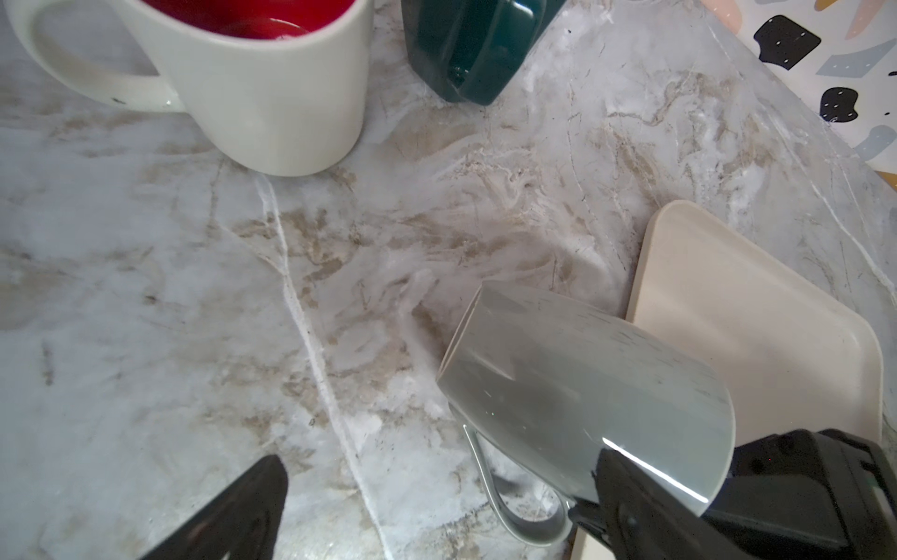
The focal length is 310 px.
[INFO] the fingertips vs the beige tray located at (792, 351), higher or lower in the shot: lower
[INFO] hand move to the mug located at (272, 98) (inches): left by 2.3, up by 3.7, forward by 2.5
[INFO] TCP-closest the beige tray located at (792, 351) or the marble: marble
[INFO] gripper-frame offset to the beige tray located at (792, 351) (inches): right by 11.3, down by 2.7, forward by 5.8
